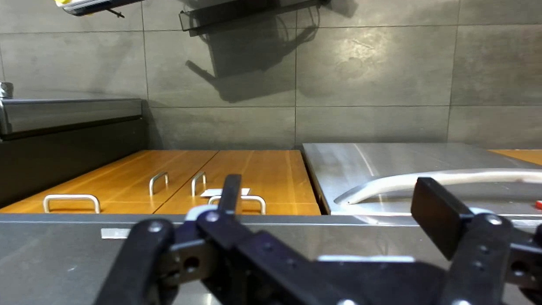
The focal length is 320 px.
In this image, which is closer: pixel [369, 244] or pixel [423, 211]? pixel [423, 211]
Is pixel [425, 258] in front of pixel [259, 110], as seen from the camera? Yes
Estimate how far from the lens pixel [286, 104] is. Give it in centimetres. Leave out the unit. 120.4
